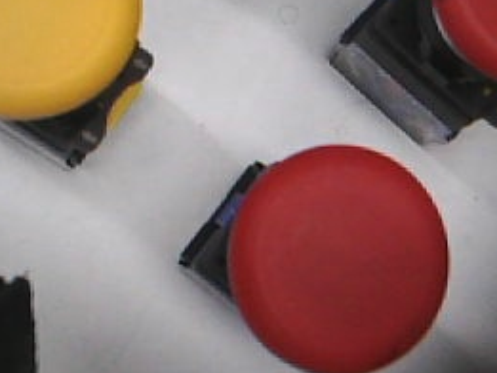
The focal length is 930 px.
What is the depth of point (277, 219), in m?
0.156
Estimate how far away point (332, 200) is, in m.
0.158
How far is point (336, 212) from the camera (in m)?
0.158
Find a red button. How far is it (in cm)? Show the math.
Location: (337, 236)
Opposite edges: (229, 260), (446, 260)
Size in the image = 446 - 229 = 217 px
True size: about 3.7 cm
Distance from the camera = focal length * true size / size in the image = 930 * 3.7 / 217 = 15.9 cm
